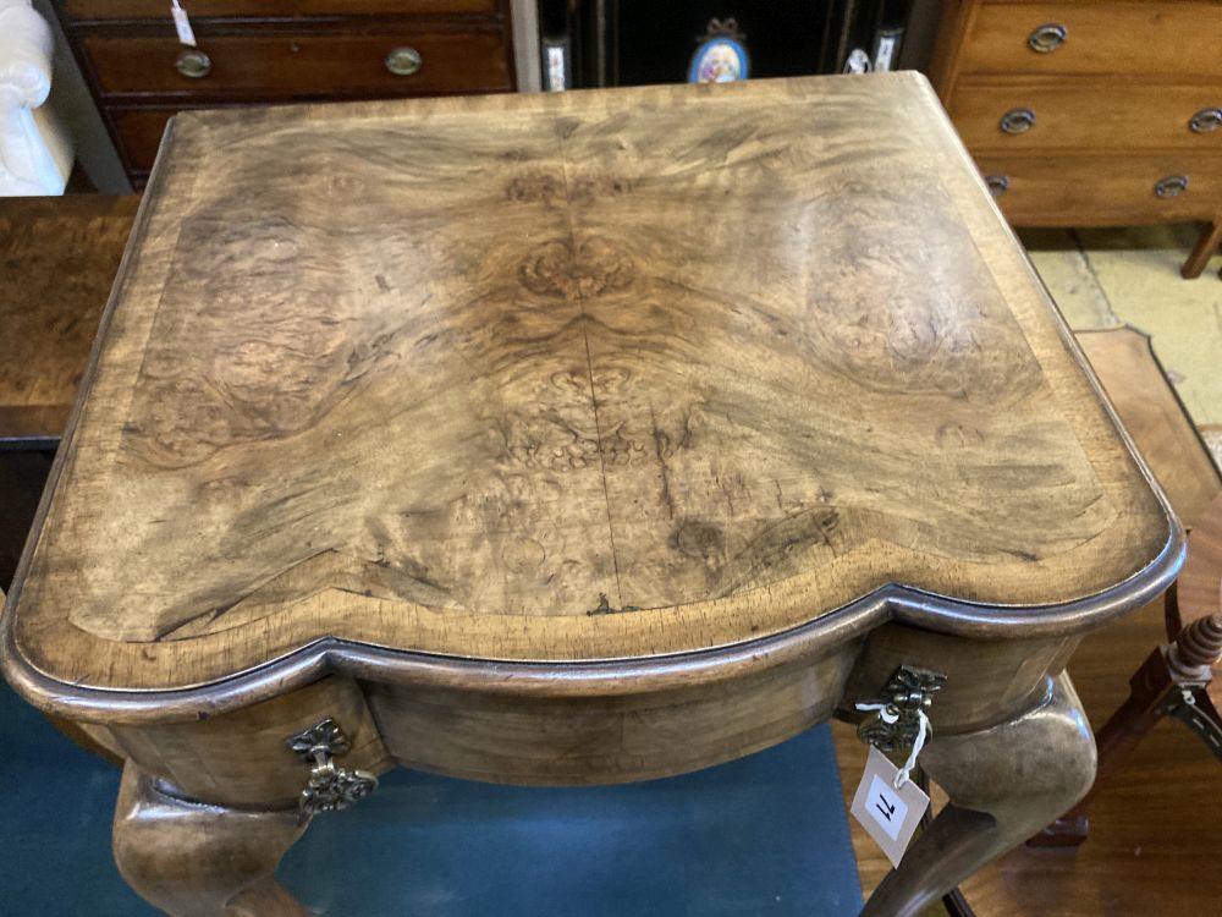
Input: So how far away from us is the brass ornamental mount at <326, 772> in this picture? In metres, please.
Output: 0.763 m from the camera.
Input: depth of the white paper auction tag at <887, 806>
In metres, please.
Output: I'd say 0.865 m.
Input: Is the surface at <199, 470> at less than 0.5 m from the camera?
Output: Nope
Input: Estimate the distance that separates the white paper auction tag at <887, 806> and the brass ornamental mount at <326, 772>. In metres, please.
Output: approx 0.354 m
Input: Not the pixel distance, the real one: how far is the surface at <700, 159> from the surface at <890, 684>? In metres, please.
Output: I get 0.407 m.
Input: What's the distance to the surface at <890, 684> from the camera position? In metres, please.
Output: 0.786 m or so.
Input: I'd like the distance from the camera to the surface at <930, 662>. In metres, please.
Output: Depth: 0.765 m.
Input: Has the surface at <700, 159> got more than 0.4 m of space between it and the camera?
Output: Yep
